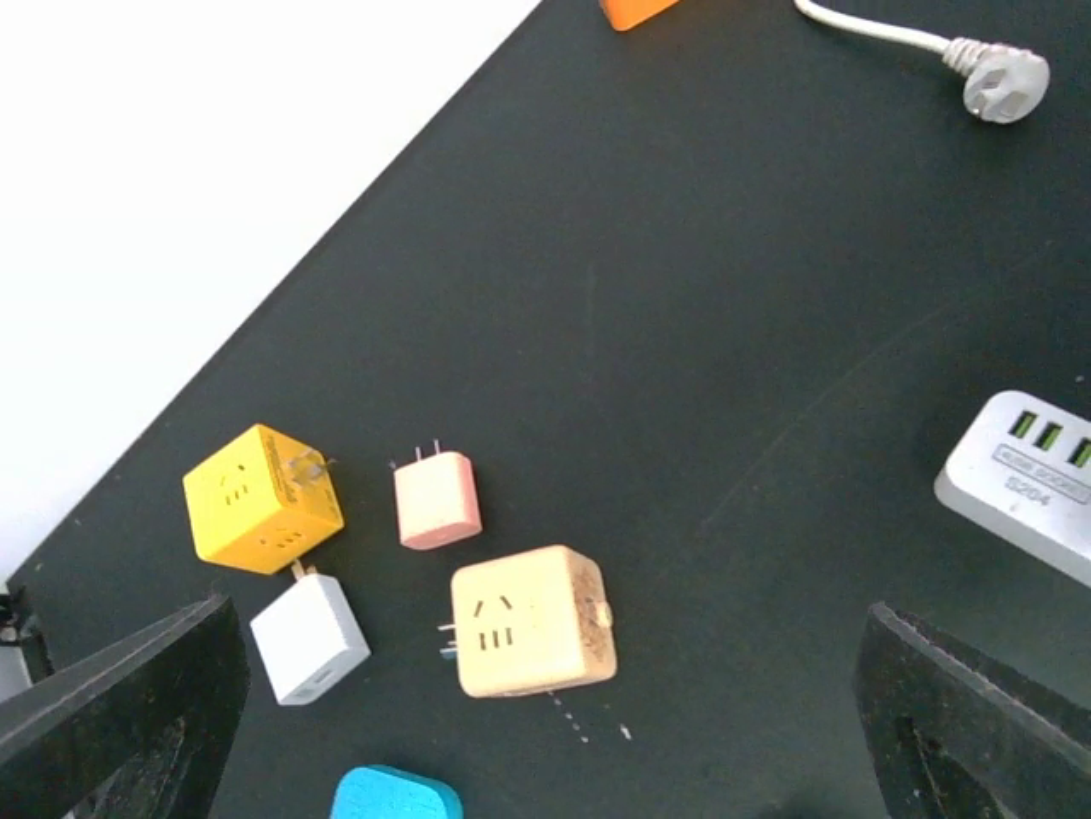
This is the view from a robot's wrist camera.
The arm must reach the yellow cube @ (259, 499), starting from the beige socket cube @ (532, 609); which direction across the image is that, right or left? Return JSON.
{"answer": "left"}
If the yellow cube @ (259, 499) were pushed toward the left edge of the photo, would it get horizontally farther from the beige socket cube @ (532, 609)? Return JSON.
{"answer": "yes"}
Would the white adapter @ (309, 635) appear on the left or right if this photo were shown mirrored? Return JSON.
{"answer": "right"}
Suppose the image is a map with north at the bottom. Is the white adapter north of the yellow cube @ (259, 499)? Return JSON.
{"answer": "yes"}
